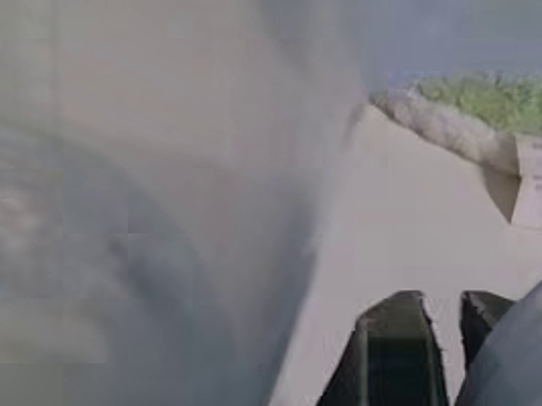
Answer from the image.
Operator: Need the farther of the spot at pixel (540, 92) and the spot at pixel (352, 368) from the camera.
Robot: The spot at pixel (540, 92)
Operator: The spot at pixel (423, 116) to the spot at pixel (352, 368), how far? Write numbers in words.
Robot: Sixteen centimetres
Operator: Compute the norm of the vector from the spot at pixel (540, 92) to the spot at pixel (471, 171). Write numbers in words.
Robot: Four centimetres
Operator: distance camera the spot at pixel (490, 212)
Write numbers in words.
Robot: Twenty centimetres
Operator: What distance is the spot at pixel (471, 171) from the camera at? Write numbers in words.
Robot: Twenty-one centimetres
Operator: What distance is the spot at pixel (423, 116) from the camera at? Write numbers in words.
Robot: Twenty-two centimetres
